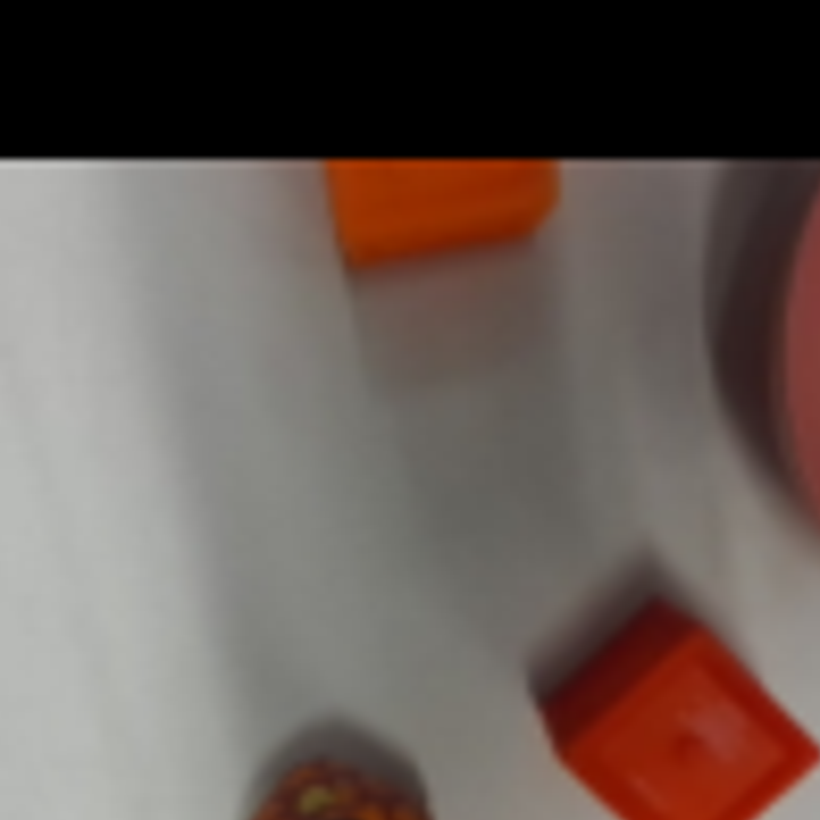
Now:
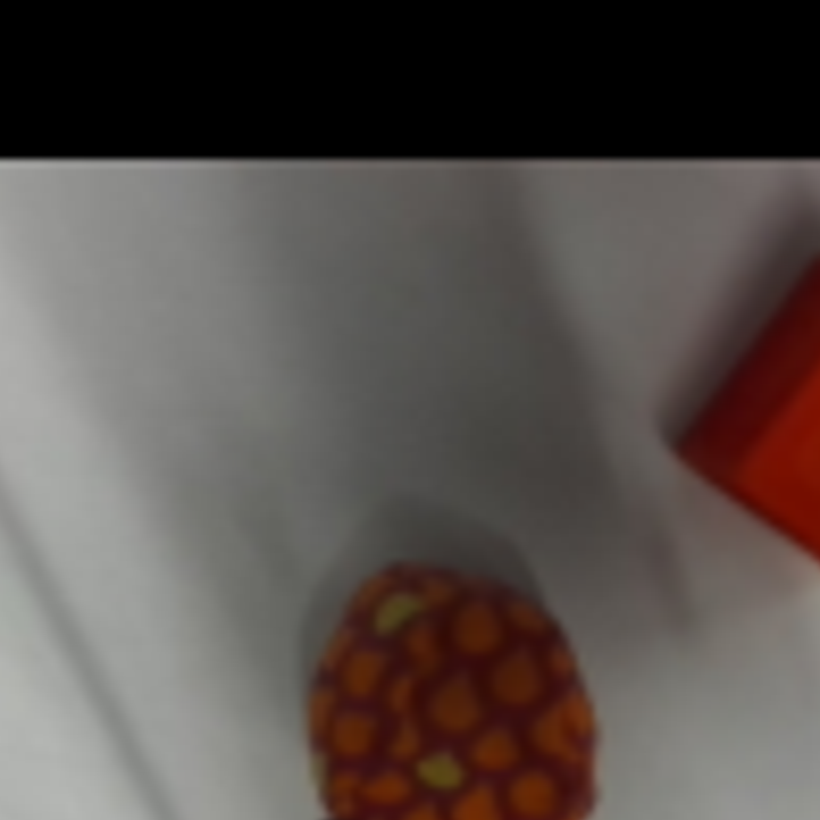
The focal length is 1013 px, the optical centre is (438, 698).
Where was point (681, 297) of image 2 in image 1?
[557, 606]
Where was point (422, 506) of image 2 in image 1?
[350, 715]
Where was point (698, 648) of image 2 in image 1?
out of view
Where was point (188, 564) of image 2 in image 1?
[168, 727]
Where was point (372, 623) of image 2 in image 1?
[295, 803]
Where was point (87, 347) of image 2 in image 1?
[127, 564]
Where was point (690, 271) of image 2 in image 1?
[565, 591]
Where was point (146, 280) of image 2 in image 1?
[179, 527]
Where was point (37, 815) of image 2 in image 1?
out of view
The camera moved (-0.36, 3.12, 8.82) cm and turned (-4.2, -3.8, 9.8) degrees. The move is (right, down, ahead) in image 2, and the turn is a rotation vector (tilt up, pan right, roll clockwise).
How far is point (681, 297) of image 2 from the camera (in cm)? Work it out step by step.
Match in image 1: (557, 606)
Lens distortion: small
Corrected for the turn = (557, 606) rotated by (4.2, 3.8, -9.8) degrees = (603, 504)
Parallax in y = 504 - 297 = 207 px
Pixels from centre = 504 - 698 = -194 px
Depth = (focal length · move down - pixels from centre · move ahead) / parallax = (1013 · 3.12 - (-194) · 8.82) / 207 = (3160.56 - (-1711.08)) / 207 = 4871.64 / 207 = 23.5 cm
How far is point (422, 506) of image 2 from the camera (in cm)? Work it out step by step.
Match in image 1: (350, 715)
Lens distortion: small
Corrected for the turn = (350, 715) rotated by (4.2, 3.8, -9.8) degrees = (415, 650)
Parallax in y = 650 - 506 = 144 px
Pixels from centre = 650 - 698 = -48 px
Depth = (focal length · move down - pixels from centre · move ahead) / parallax = (1013 · 3.12 - (-48) · 8.82) / 144 = (3160.56 - (-423.36)) / 144 = 3583.92 / 144 = 24.9 cm
